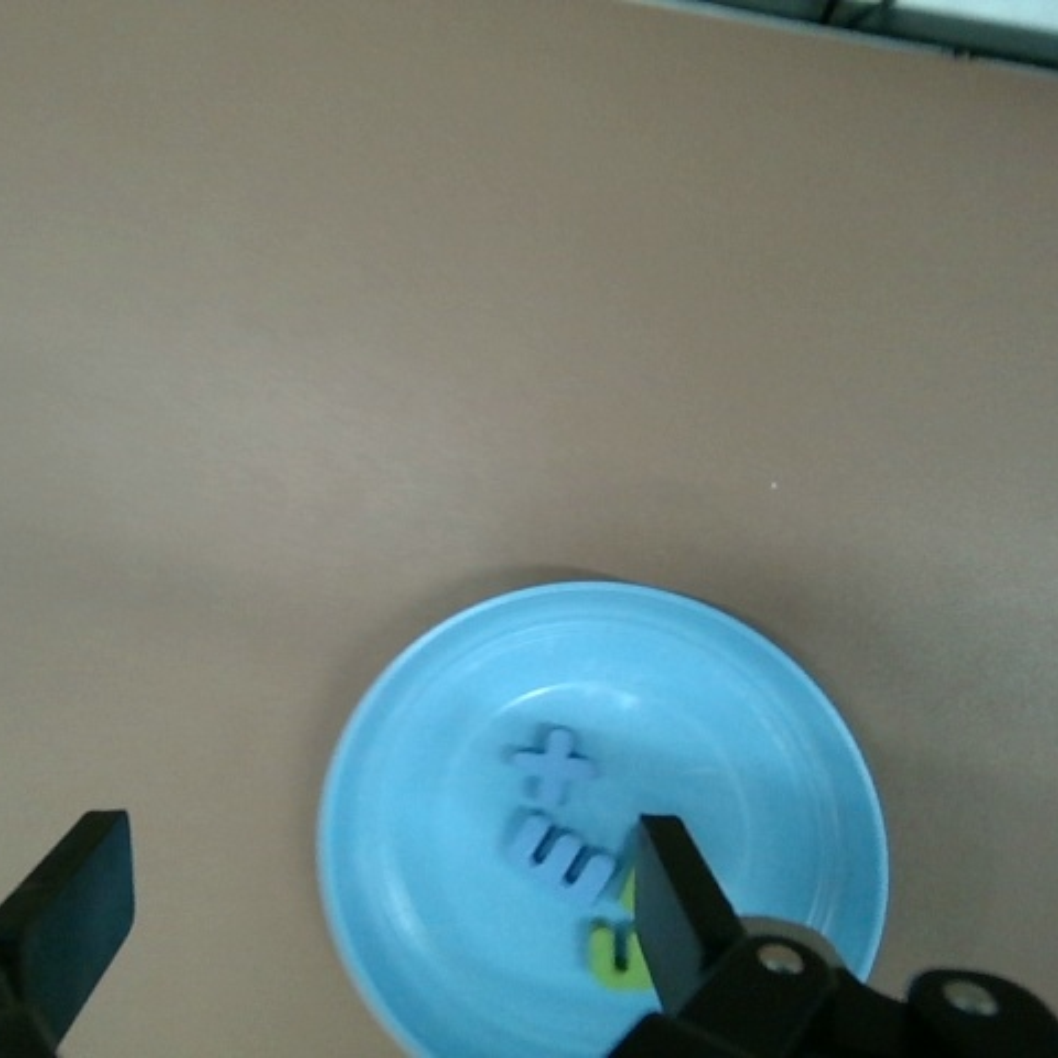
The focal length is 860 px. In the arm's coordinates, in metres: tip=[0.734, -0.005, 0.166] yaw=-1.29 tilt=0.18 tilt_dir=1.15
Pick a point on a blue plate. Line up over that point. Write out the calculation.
Blue plate: at (686, 717)
Spot straight below the gripper: (468, 712)
Offset right in the picture ≈ 0.080 m
Offset up in the picture ≈ -0.002 m
Picture right, in the arm's axes = (cos(yaw), sin(yaw)) = (cos(-1.29), sin(-1.29)) = (0.277, -0.961)
Picture up, in the arm's axes = (-sin(yaw), cos(yaw)) = (0.961, 0.277)
Move = offset right × picture right + offset up × picture up = 0.080 × (0.277, -0.961) + (-0.002) × (0.961, 0.277) = (0.020, -0.077) m
Goal = tip + move = (0.734, -0.005) + (0.020, -0.077) = (0.754, -0.082) m
Distance to move = √(0.020² + (-0.077)²) = 0.080 m
Lined up before the move (within 0.02 m)? 0.080 ≥ 0.02, so no
